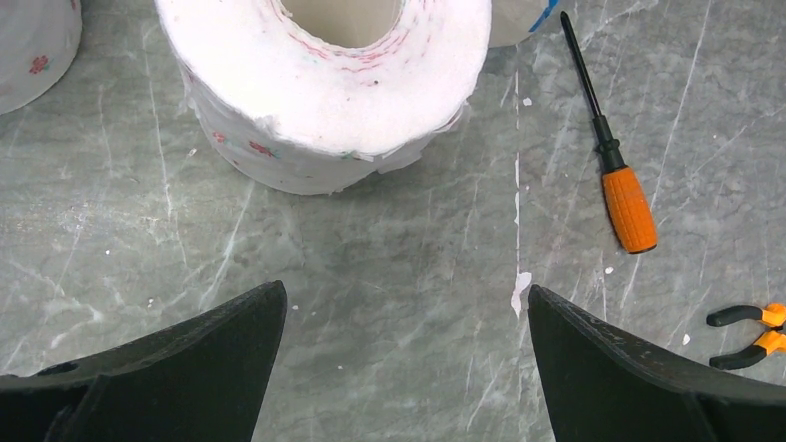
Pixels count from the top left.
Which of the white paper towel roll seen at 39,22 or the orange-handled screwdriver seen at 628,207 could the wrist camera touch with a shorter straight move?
The white paper towel roll.
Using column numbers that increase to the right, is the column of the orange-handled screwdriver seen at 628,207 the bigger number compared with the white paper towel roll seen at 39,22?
Yes.
